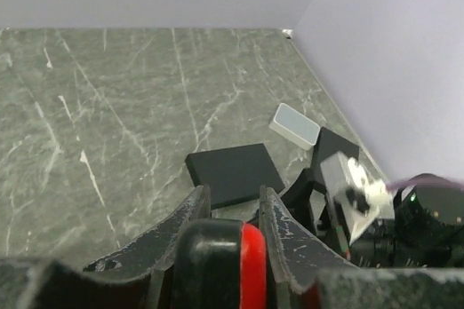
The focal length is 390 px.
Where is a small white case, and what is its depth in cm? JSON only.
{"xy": [291, 123], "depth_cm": 81.4}
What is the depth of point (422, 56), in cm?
81.6
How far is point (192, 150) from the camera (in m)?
0.688
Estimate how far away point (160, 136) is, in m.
0.673
